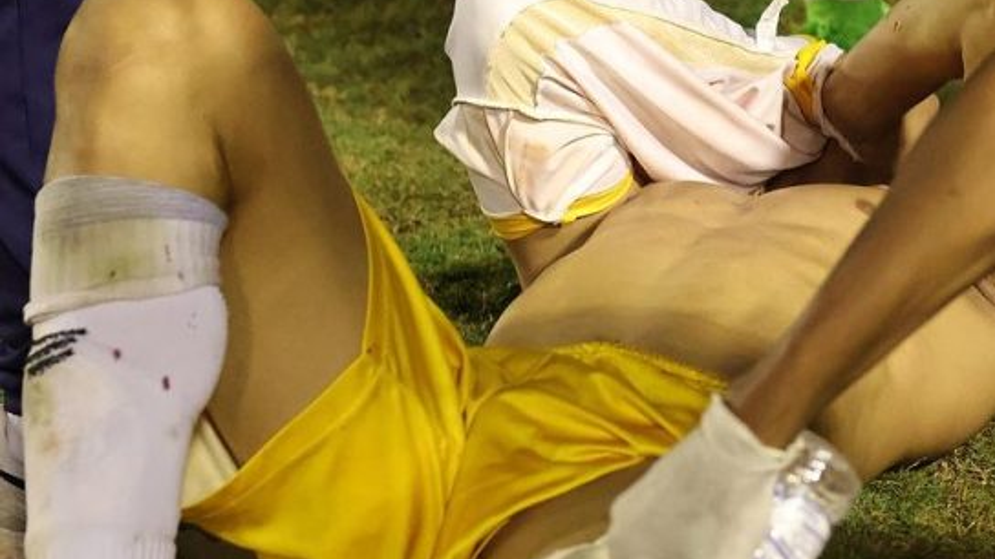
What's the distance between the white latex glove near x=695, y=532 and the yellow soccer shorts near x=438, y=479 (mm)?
426 mm
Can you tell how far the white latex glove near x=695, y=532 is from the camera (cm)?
176.1 cm
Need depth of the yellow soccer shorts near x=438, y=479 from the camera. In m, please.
2.140 m
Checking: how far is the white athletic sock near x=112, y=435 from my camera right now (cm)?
197.0 cm
